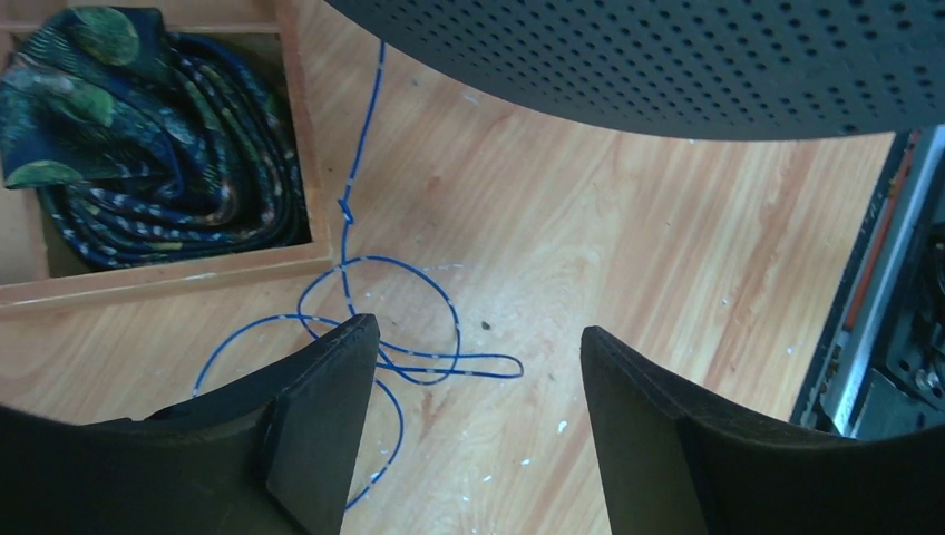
- Would cropping away the left half of the photo leave the dark grey perforated round spool seen at (739, 69) in it?
- Yes.
- Could a small rightward step, from the camera's view, help line the gripper up with the dark grey perforated round spool seen at (739, 69)?
- Yes.
